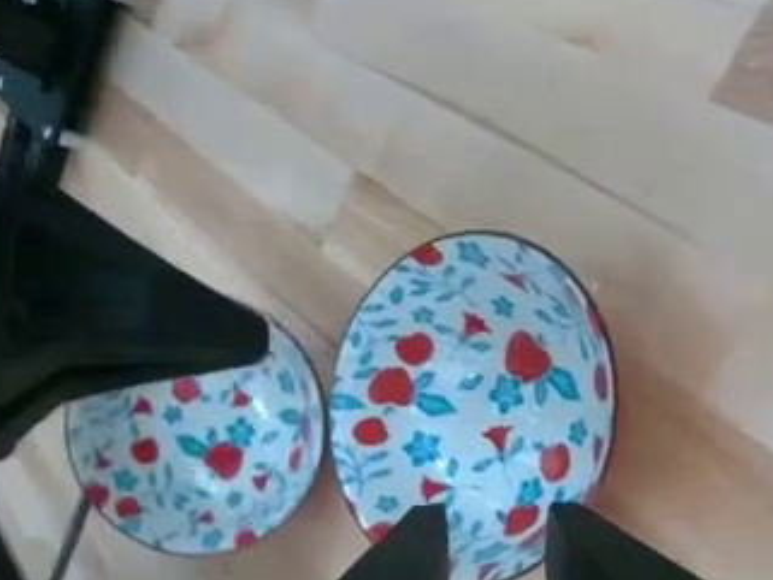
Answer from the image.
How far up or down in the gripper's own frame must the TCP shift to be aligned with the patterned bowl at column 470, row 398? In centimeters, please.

3.5 down

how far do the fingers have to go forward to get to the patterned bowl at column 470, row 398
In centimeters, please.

16.2

